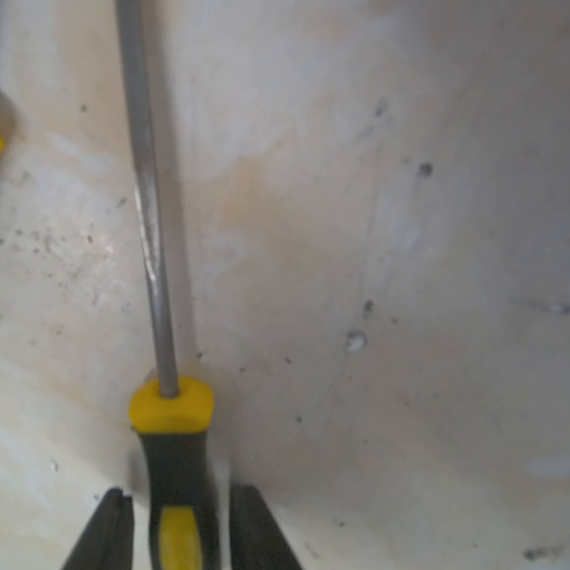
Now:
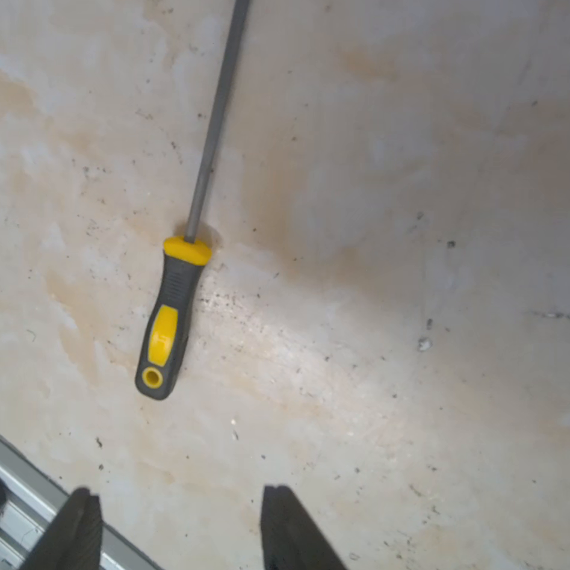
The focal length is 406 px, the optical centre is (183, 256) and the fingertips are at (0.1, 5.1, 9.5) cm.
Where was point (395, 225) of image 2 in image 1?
[336, 124]
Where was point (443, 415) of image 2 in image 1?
[366, 451]
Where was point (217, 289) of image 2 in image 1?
[18, 221]
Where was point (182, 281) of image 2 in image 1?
out of view
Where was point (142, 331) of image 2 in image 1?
out of view
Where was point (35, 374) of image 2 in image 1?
out of view
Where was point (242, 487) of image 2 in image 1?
[65, 537]
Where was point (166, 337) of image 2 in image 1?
out of view
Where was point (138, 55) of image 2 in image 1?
out of view
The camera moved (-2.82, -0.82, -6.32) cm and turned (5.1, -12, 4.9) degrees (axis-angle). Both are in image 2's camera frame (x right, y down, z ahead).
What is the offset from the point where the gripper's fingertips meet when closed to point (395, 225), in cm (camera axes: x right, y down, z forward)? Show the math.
Same point in image 1: (336, 124)
Lens distortion: small
Corrected for the turn = (336, 124) rotated by (-5.1, 12, -4.9) degrees = (425, 134)
Shift in y = 134 - 225 = -91 px
Pixels from centre = 134 - 256 = -122 px
Depth = (focal length * move down - pixels from centre * move ahead) / shift = (406 * (-0.82) - (-122) * (-6.32)) / (-91) = (-332.92 - 771.04) / (-91) = -1103.96 / (-91) = 12.1 cm
Right of the camera = (x - centre x) * depth / focal length = (395 - 183) * 12.1 / 406 = 6.3 cm
Down from the camera = (y - centre y) * depth / focal length = (225 - 256) * 12.1 / 406 = -0.9 cm
From the fingertips = (right, down, depth) - fingertips = (6.3, -0.9, 12.1) - (0.1, 5.1, 9.5) = (6.2, -6.0, 2.6) cm
Between the fingers? no
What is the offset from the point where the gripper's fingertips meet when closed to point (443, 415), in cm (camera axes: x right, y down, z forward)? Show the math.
Same point in image 1: (366, 451)
Lens distortion: small
Corrected for the turn = (366, 451) rotated by (-5.1, 12, -4.9) degrees = (517, 505)
Shift in y = 505 - 415 = 90 px
Pixels from centre = 505 - 256 = 249 px
Depth = (focal length * move down - pixels from centre * move ahead) / shift = (406 * (-0.82) - 249 * (-6.32)) / 90 = (-332.92 - (-1573.68)) / 90 = 1240.76 / 90 = 13.8 cm
Right of the camera ~ 8.9 cm
Down from the camera ~ 5.0 cm
From the fingertips = (right, down, depth) - fingertips = (8.9, 5.0, 13.8) - (0.1, 5.1, 9.5) = (8.8, -0.1, 4.3) cm
Between the fingers? no
